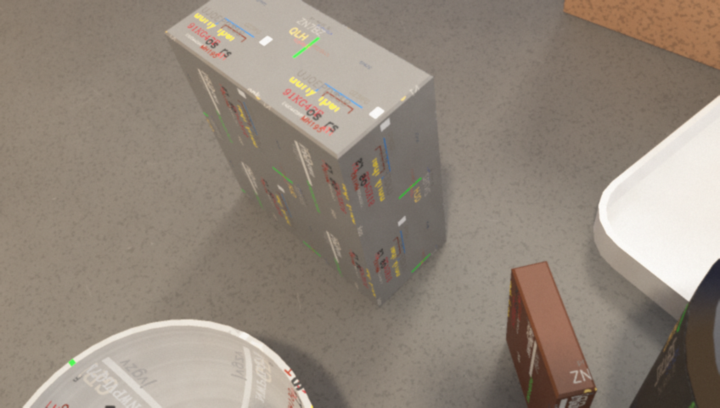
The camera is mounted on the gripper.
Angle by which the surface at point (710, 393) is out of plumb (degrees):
45
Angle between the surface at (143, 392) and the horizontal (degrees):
66
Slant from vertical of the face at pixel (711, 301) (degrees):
45
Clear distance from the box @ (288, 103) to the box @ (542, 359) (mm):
45
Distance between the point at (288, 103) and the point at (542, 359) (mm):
105
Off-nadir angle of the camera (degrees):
36
